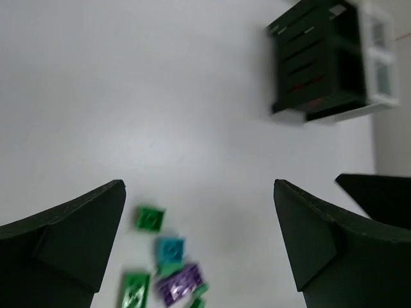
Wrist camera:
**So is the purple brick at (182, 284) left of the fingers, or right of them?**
Left

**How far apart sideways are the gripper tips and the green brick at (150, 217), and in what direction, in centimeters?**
Left: 6.8 cm

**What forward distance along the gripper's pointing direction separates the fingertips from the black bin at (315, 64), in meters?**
0.296 m

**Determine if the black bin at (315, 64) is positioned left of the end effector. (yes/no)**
No

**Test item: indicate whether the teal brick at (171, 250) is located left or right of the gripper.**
Left

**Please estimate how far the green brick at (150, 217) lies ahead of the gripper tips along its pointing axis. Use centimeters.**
6.4 cm

